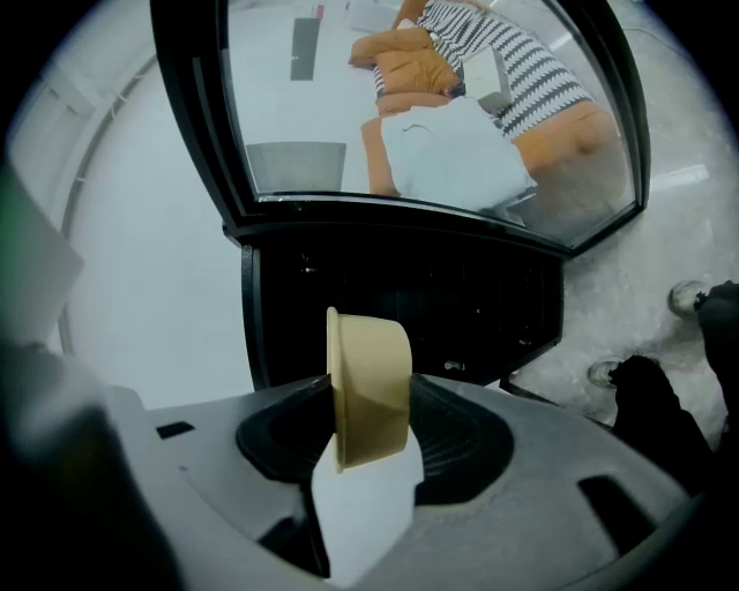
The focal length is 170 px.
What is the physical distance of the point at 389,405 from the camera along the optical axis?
91 millimetres

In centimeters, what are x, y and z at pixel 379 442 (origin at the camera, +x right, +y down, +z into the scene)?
(0.5, 9.2, 8.8)

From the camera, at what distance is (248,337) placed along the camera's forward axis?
236 mm

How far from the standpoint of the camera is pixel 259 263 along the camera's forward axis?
240 mm

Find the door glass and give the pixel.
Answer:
(416, 103)

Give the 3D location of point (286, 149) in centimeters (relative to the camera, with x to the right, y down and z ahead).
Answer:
(-9.1, -15.5, 14.5)

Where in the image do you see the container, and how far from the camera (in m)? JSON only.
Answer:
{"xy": [370, 387], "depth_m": 0.090}

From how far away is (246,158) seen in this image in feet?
0.44

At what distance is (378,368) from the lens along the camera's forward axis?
3.71 inches

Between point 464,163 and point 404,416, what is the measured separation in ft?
1.48

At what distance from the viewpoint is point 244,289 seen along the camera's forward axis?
9.28 inches

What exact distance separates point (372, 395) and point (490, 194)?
0.40m

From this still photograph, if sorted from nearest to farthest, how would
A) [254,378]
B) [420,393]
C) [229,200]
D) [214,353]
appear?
[420,393]
[229,200]
[254,378]
[214,353]

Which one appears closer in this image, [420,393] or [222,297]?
[420,393]

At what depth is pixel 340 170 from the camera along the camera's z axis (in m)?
0.18

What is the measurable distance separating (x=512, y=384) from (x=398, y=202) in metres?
1.12

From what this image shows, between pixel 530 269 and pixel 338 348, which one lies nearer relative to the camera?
pixel 338 348

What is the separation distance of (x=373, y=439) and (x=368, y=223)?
0.23 m

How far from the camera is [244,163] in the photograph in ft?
0.45
